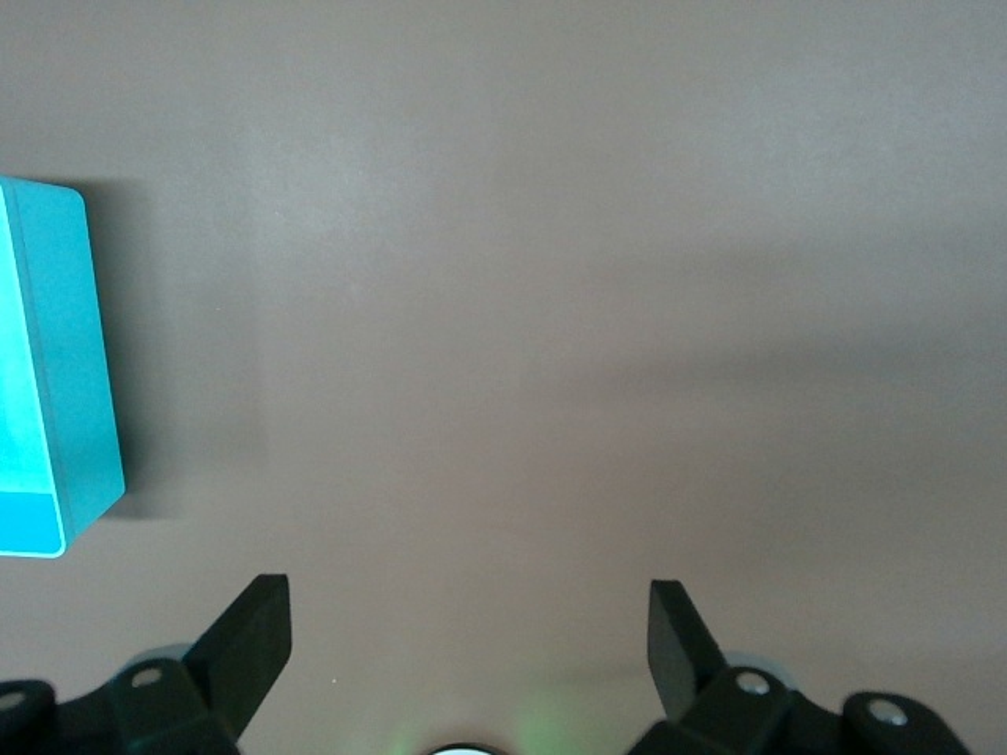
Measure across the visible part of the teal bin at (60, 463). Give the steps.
Actual span: about 31.3 cm
Opposite edges: (62, 187), (62, 552)
Apparent span = 552 - 187 = 365 px
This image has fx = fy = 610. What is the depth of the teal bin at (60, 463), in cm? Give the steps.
Depth = focal length * actual span / apparent span = 610 * 31.3 / 365 = 52.3 cm
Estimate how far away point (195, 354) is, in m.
0.58
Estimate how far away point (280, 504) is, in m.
0.62
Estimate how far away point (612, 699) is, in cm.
67.4
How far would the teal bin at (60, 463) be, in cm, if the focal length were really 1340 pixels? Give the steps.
Depth = focal length * actual span / apparent span = 1340 * 31.3 / 365 = 114.9 cm
